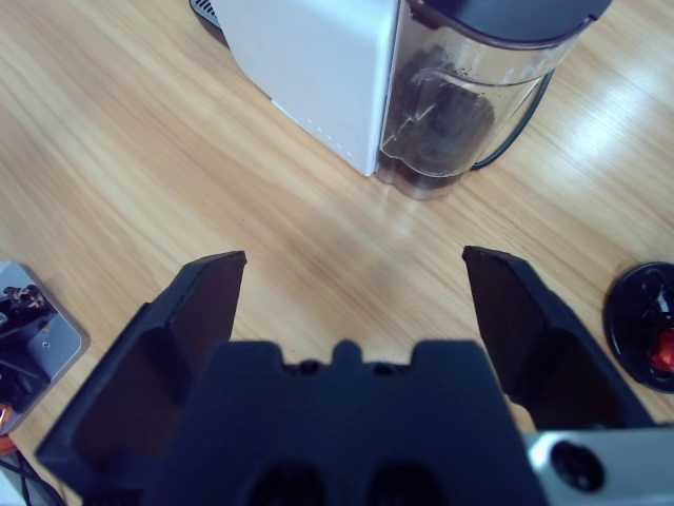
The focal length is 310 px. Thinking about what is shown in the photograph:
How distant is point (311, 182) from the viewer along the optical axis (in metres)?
0.292

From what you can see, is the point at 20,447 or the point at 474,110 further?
the point at 20,447

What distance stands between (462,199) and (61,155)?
0.388 meters

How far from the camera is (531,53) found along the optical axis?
12.5 centimetres

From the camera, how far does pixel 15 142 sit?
30.2 cm

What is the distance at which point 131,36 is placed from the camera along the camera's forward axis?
32.4 cm

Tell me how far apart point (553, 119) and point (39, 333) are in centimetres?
50.5

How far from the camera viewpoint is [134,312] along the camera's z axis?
27.0 centimetres

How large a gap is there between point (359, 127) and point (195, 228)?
17.1 cm

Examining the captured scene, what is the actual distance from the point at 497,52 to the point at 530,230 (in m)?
0.195

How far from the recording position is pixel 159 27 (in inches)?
12.80

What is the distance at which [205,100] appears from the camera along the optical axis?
0.309 metres

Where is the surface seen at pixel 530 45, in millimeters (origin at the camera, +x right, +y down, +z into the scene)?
(74, -89, 123)

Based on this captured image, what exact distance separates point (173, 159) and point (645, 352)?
0.448 m

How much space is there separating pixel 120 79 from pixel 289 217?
0.232 metres

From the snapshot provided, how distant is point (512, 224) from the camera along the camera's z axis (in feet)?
0.931

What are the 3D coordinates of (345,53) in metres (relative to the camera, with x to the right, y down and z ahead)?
(0.000, -0.119, 0.173)

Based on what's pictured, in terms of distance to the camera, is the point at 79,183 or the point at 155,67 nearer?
the point at 79,183

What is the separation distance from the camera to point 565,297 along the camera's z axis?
0.271m

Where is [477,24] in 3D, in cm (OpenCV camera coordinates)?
(5.3, -9.8, 12.4)

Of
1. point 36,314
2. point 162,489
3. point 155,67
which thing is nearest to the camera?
point 162,489

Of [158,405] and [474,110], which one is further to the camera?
[474,110]

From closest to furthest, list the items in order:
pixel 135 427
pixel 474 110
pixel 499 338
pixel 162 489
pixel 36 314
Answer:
pixel 162 489 < pixel 135 427 < pixel 499 338 < pixel 474 110 < pixel 36 314
